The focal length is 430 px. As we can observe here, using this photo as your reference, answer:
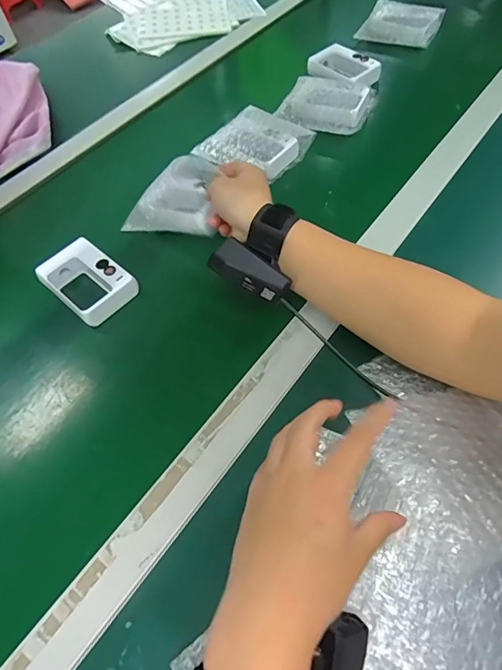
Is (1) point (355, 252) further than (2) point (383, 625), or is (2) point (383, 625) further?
(1) point (355, 252)

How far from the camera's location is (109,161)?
1550mm

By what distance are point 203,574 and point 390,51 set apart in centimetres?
76.3

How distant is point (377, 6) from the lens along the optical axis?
0.68 m

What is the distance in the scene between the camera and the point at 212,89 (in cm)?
141.0

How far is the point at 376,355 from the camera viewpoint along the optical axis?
1.266 ft

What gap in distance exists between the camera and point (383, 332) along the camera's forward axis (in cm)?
35.3

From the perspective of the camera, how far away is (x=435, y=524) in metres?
0.26

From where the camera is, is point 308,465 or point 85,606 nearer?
point 308,465

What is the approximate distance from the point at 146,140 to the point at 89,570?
4.845 feet

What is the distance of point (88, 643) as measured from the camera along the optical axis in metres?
0.31

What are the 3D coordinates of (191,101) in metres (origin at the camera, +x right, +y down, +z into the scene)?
(-0.192, -0.763, 1.396)

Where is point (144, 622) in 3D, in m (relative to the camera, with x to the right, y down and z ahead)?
(-0.073, 0.198, 0.310)

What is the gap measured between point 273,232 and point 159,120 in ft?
4.22

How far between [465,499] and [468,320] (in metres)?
0.13

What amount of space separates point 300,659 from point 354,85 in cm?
61.7

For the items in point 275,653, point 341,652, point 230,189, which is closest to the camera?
point 275,653

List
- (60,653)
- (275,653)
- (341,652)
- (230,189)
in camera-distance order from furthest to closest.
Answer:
(230,189)
(60,653)
(341,652)
(275,653)

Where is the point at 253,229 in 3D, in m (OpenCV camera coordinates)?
(0.003, -0.096, 0.390)

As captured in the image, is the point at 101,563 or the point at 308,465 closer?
the point at 308,465

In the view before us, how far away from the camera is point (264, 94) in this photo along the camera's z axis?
1401 millimetres

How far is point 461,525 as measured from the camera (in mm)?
258

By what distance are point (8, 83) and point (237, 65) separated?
0.93m
